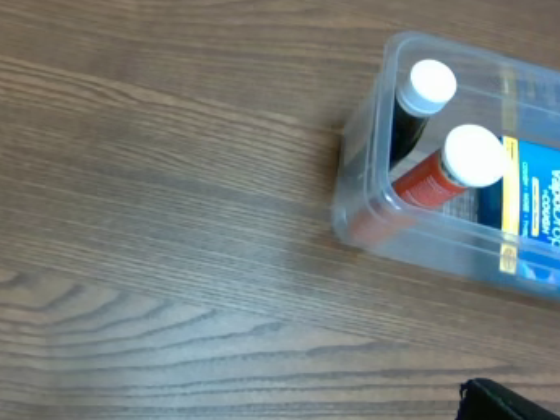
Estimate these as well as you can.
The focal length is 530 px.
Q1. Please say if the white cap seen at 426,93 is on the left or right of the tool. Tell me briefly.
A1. Pretty sure it's right.

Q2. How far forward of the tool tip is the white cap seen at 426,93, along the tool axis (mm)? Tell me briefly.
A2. Around 239 millimeters to go.

